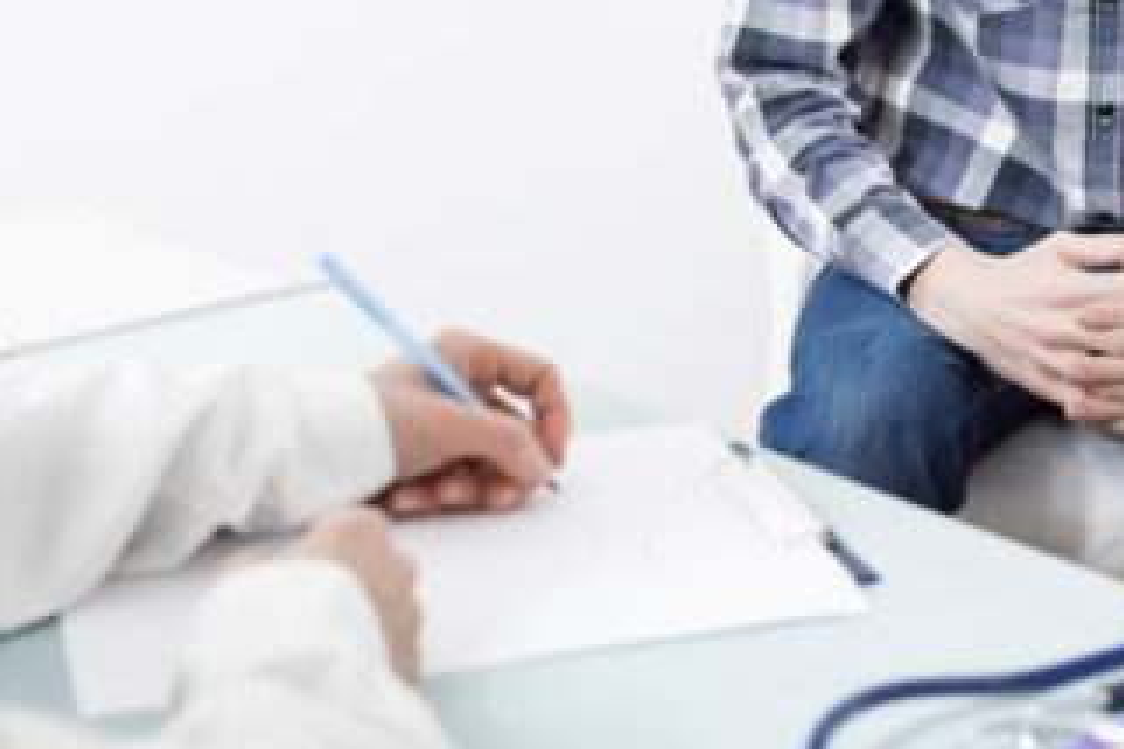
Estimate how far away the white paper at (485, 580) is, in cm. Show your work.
Edges: (61, 630), (823, 519)
True size ≈ 34.3 cm
Size in the image = sqrt((823 - 61)^2 + (630 - 519)^2) = 770 px
Focal length ≈ 1860 px
Distance from the camera = focal length * true size / size in the image = 1860 * 34.3 / 770 = 82.9 cm
